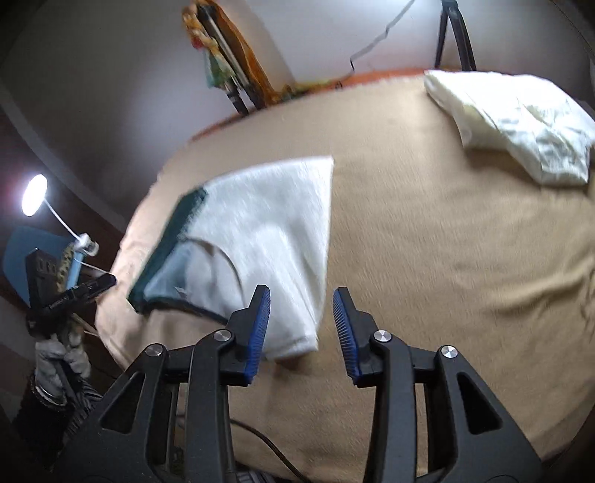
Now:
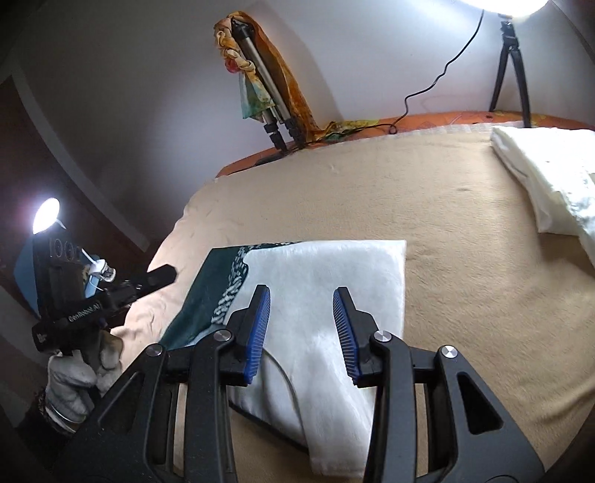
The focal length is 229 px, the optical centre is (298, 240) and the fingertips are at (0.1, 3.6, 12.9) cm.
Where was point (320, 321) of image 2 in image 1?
[260, 220]
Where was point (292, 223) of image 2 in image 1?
[247, 163]
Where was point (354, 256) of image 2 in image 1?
[290, 172]
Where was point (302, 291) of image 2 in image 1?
[247, 201]
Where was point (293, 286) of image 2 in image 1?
[241, 198]
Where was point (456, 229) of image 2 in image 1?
[381, 148]
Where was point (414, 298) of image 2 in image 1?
[340, 198]
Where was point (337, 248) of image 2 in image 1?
[276, 167]
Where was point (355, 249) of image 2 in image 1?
[293, 168]
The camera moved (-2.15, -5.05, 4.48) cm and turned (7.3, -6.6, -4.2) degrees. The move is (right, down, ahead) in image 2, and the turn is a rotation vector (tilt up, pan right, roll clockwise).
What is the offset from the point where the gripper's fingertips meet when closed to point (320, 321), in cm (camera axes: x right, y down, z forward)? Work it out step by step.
In image 1: (260, 220)
Lens distortion: small
Without the rotation = (260, 220) rotated by (-7.3, 6.6, 4.2) degrees = (287, 248)
Shift in y = 248 - 321 = -73 px
Pixels from centre = 248 - 240 = 8 px
Depth = (focal length × move down - pixels from centre × move ahead) / shift = (229 × (-5.05) - 8 × 4.48) / (-73) = (-1156.45 - 35.84) / (-73) = -1192.29 / (-73) = 16.3 cm
Right of the camera ≈ 1.7 cm
Down from the camera ≈ 6.1 cm
From the fingertips = (right, down, depth) - fingertips = (1.7, 6.1, 16.3) - (0.1, 3.6, 12.9) = (1.6, 2.5, 3.4) cm
Is that point where the fingertips would close? no
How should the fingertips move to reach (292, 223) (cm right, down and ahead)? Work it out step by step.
In image 1: (247, 163)
Lens distortion: too large to triangulate
Depth by eye ≈ 29.0 cm
Right of the camera = (x - centre x) × depth / focal length = (292 - 298) × 29.0 / 229 = -0.8 cm
Down from the camera = (y - centre y) × depth / focal length = (223 - 240) × 29.0 / 229 = -2.2 cm
From the fingertips = (right, down, depth) - fingertips = (-0.8, -2.2, 29.0) - (0.1, 3.6, 12.9) = (-0.9, -5.8, 16.1) cm
Is that point where the fingertips would close? no
